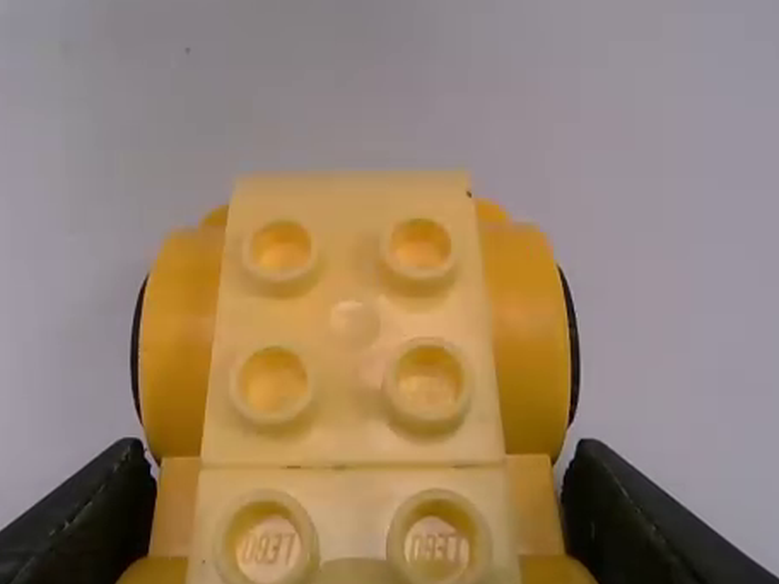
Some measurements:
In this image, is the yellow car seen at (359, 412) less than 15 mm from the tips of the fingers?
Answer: no
